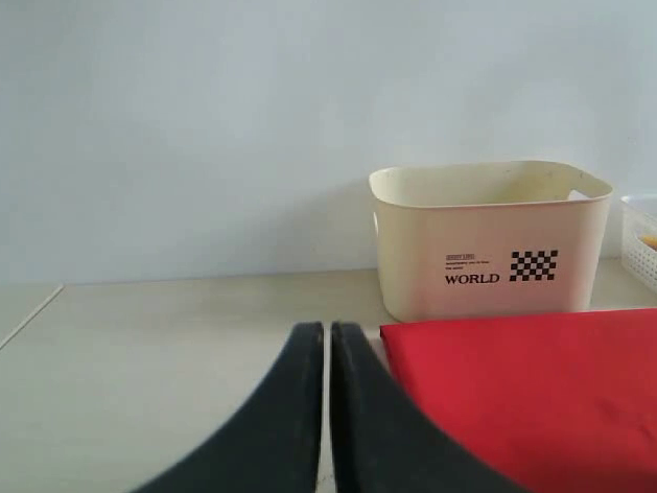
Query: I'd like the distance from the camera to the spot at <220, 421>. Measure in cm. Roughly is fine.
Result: 46 centimetres
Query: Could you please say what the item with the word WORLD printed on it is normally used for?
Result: It is normally used for storing and carrying things.
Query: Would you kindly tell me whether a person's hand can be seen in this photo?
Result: No, there is no person's hand in view.
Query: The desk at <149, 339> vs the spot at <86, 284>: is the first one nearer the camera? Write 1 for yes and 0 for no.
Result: 1
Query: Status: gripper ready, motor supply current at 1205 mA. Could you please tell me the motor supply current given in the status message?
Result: 1205 mA
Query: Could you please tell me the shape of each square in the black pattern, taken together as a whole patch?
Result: A rectangular checkerboard
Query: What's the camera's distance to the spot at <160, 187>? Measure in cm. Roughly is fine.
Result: 66 centimetres
